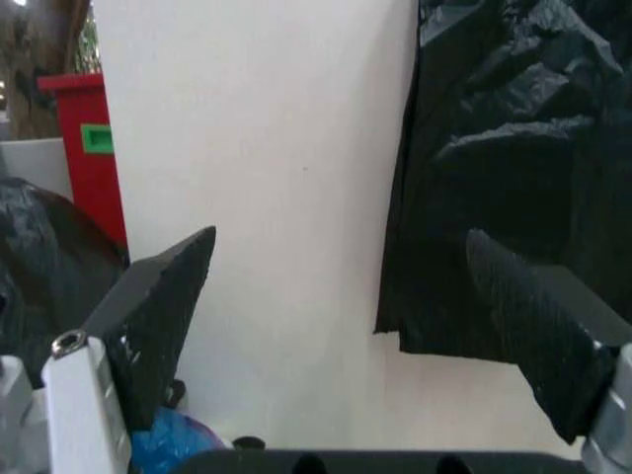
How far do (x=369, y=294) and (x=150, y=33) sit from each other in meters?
0.429

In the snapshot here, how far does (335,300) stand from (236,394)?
8.85 inches

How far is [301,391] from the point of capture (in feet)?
1.899

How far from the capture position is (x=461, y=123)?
40.6 centimetres

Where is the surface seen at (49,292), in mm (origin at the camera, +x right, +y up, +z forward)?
(-297, -45, 355)

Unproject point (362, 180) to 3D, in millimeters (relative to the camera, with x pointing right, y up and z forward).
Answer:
(73, 67, 483)

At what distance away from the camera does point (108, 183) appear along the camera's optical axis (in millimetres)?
610

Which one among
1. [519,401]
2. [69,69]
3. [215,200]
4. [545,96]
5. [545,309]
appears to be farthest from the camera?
[69,69]

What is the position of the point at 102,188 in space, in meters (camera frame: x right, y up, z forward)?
(-0.411, 0.075, 0.612)

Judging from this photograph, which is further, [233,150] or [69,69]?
[69,69]

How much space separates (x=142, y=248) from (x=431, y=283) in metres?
0.437

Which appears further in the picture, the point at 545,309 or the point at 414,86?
the point at 414,86

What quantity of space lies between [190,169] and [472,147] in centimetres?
39.1

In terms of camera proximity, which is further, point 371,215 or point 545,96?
point 371,215

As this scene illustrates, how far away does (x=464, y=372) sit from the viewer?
1.910 feet

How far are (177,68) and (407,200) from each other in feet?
1.115

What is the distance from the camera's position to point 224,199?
48.3cm

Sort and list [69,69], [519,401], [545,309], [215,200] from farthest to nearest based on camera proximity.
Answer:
[69,69], [519,401], [215,200], [545,309]

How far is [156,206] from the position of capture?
0.481 meters

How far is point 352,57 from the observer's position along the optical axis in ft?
1.436

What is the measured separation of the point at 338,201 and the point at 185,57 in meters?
0.262

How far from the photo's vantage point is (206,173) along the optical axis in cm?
47.1

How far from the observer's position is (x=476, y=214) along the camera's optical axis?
1.383 feet
